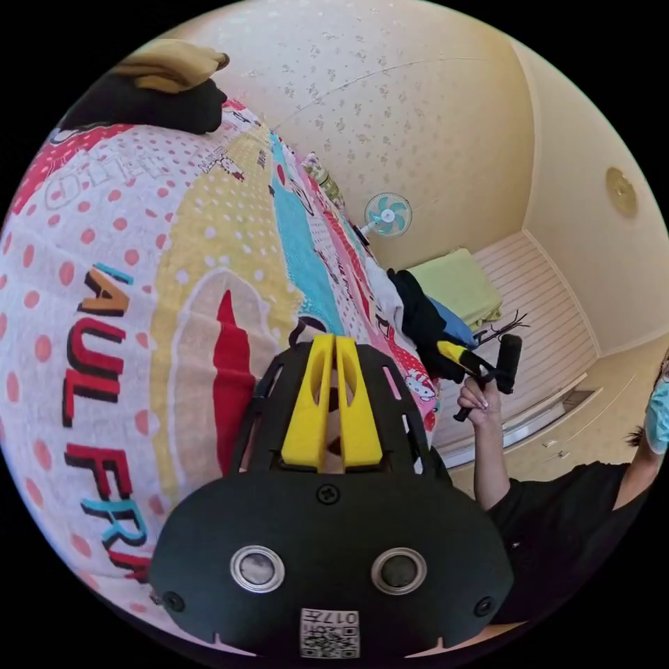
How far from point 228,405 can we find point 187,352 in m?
0.030

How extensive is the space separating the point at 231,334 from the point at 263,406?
1.85 inches

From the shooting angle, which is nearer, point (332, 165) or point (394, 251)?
point (332, 165)

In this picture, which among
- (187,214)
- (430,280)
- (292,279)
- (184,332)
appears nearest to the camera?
(184,332)

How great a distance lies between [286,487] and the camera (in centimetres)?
4.7

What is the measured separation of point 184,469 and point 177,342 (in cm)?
5.2

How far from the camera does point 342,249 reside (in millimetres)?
561

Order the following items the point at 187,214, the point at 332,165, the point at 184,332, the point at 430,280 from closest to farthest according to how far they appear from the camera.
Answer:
1. the point at 184,332
2. the point at 187,214
3. the point at 332,165
4. the point at 430,280

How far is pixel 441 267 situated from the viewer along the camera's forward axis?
7.022ft

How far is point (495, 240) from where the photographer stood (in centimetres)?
210.4

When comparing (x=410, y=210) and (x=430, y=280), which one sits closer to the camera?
(x=410, y=210)

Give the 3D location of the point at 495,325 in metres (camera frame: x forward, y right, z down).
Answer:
(1.967, 1.934, -0.205)

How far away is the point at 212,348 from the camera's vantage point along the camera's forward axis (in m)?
0.085

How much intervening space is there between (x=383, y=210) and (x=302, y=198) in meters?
1.117

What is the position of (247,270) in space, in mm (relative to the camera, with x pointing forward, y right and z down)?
(136, -70, -54)

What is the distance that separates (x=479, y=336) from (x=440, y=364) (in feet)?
5.124

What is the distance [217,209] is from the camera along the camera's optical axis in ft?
0.433

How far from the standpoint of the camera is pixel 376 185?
4.124ft

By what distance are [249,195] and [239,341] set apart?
0.220 meters

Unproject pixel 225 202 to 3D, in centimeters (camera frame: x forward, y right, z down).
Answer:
(14.7, -11.1, -13.7)

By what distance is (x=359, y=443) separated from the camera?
0.217 ft

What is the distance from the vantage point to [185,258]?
88 mm

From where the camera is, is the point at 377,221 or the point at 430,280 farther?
the point at 430,280
